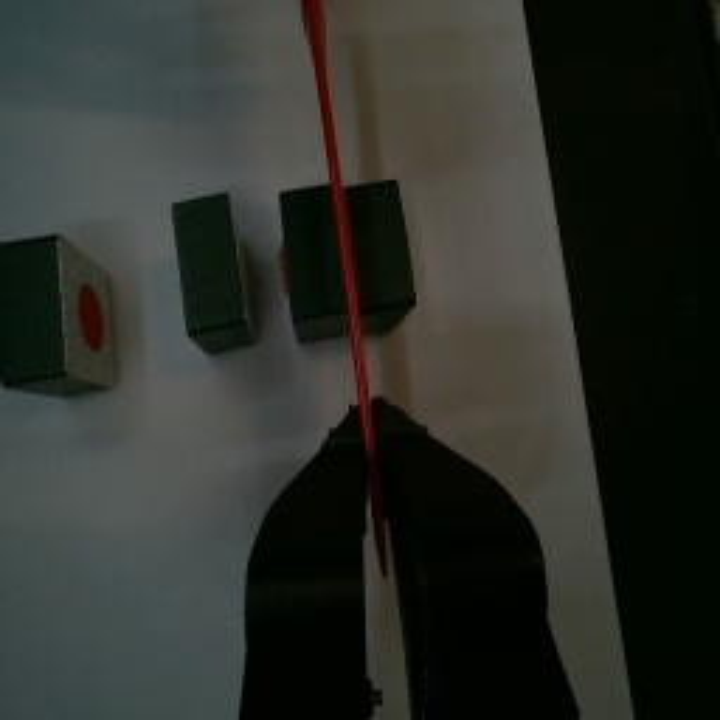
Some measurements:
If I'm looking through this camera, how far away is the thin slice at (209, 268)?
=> 5.2 in
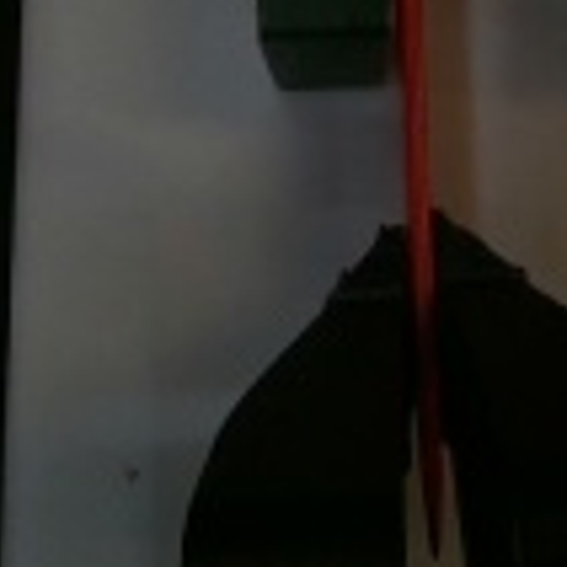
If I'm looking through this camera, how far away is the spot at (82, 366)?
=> 5.8 in
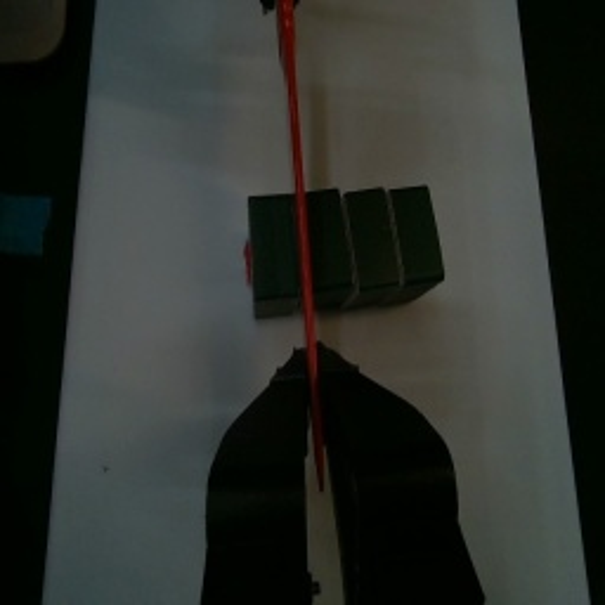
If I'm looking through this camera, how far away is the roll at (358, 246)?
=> 6.0 in
